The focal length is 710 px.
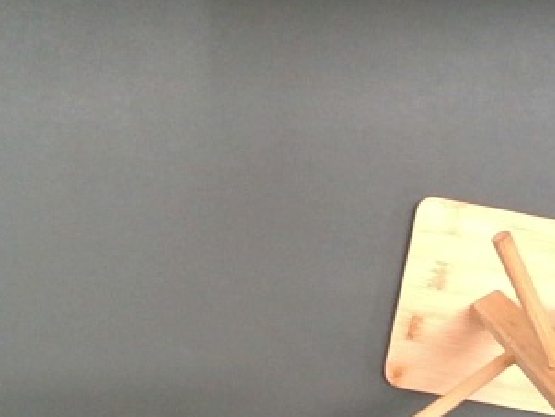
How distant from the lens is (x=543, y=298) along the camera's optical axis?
1.861 feet

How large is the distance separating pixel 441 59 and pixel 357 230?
15.4 cm

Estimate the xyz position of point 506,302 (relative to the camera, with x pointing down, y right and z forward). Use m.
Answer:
(0.073, 0.178, 0.537)

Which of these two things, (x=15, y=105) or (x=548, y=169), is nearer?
(x=548, y=169)

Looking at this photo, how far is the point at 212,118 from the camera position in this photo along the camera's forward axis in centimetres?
59.6

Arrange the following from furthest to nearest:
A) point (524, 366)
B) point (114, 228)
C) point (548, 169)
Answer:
point (114, 228) > point (548, 169) > point (524, 366)

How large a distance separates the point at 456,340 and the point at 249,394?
0.182 metres

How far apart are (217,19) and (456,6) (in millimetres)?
192

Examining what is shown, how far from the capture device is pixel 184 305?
0.606 metres

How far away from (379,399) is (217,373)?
140 millimetres

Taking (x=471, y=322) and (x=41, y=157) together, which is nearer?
(x=471, y=322)

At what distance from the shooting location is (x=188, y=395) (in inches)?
23.96

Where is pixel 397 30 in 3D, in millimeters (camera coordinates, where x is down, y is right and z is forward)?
(-142, 97, 579)

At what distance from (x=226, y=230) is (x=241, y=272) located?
0.037 meters

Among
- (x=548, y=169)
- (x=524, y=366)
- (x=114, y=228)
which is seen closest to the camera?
(x=524, y=366)

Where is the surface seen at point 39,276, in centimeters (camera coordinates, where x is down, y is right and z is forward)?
(5.9, -20.1, 61.6)

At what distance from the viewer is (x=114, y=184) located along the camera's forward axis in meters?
0.607

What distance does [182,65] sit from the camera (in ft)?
1.959

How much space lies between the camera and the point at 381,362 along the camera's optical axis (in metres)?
0.592

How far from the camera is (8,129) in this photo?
0.613 metres

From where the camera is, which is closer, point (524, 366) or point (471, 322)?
point (524, 366)

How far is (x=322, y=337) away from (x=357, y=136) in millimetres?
169

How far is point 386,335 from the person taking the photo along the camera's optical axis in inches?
23.23
